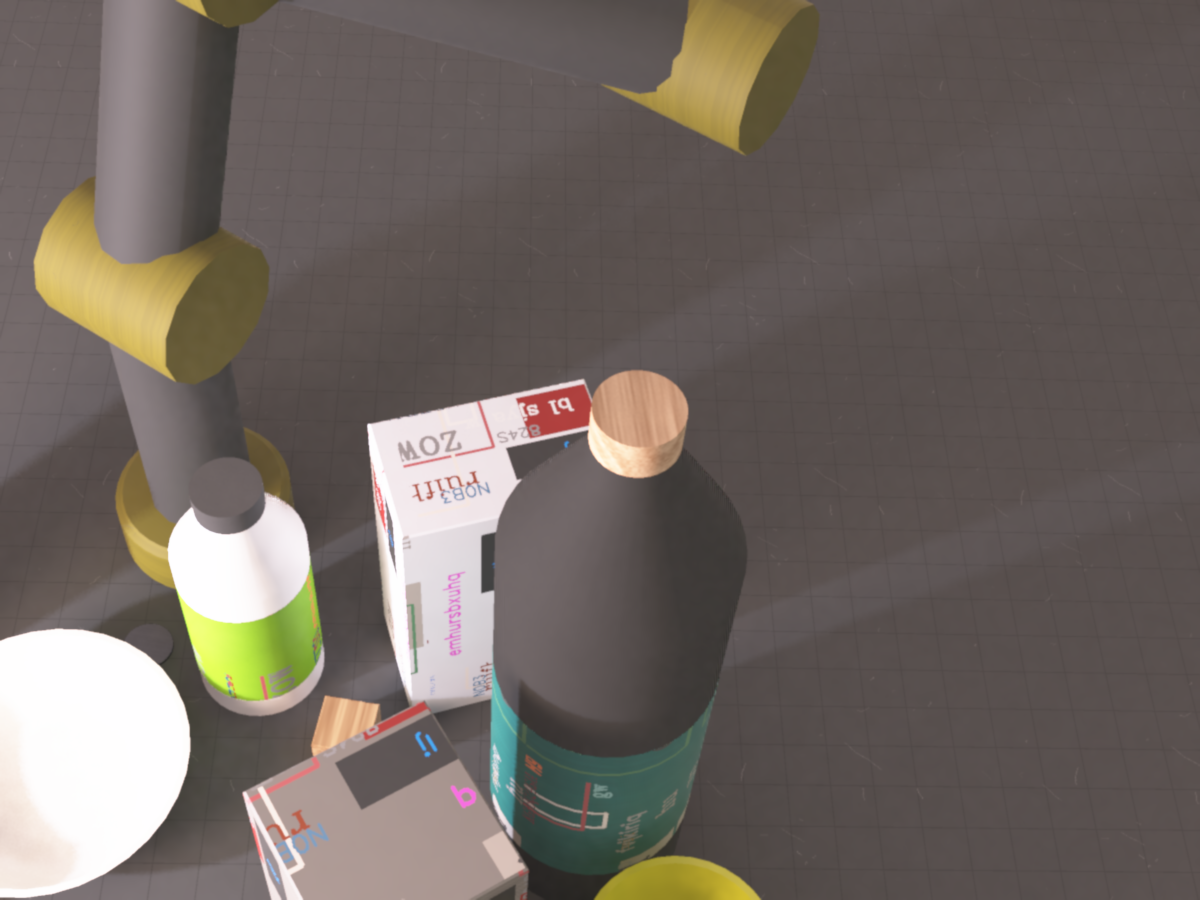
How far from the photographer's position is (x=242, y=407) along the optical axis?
2.924 ft

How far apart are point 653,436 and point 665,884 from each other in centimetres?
24.8

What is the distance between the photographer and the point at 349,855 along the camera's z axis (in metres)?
0.552

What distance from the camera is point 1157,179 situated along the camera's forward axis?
103.6 cm

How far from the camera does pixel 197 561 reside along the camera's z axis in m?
0.699

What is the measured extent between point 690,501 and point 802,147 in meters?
0.542

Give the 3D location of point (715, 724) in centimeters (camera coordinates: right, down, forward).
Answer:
(5.5, 13.1, 79.9)

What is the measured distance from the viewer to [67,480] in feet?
2.813

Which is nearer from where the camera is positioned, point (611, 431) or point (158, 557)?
point (611, 431)

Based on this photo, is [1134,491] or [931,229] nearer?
[1134,491]

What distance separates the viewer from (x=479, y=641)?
2.461 ft

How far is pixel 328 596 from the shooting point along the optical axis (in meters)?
0.827

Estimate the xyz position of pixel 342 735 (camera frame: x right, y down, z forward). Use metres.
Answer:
(-0.117, 0.129, 0.756)

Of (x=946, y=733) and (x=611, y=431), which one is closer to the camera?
(x=611, y=431)

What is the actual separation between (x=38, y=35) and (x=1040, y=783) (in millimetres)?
747

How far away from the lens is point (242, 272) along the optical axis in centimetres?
68.5

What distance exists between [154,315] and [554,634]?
0.730 feet
